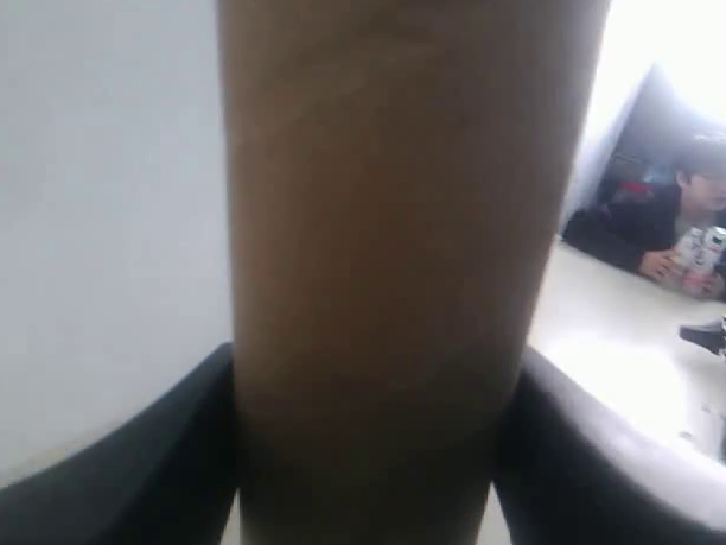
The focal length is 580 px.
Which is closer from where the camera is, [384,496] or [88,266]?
[384,496]

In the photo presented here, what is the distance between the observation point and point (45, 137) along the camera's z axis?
1.658 feet

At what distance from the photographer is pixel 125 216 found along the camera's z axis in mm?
611

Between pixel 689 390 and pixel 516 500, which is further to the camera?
pixel 689 390

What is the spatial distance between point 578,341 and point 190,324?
35.49 inches

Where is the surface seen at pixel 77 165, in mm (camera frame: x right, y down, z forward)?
(-262, -98, 540)

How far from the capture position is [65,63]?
487mm

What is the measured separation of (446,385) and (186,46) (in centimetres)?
55.8

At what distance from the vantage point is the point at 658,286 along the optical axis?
186.7 centimetres

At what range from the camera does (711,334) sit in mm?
1059

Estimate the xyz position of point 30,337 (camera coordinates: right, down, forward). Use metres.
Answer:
(-0.333, 0.065, 0.596)

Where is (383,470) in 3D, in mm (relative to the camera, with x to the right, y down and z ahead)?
(4, 34, 102)

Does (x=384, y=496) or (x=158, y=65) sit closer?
(x=384, y=496)

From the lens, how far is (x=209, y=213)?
2.322ft

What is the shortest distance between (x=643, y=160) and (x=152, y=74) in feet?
5.98

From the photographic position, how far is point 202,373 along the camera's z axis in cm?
11.0

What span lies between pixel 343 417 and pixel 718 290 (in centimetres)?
211.0

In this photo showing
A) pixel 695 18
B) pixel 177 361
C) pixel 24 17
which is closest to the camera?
pixel 24 17

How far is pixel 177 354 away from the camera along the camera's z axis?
0.81m

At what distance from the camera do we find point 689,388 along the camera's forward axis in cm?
124.7

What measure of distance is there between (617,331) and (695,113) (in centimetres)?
94.0

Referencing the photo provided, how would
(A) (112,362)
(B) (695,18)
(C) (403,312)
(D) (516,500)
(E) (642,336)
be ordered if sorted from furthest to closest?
(B) (695,18) > (E) (642,336) > (A) (112,362) > (C) (403,312) > (D) (516,500)

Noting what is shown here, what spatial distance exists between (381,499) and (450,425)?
0.03 m
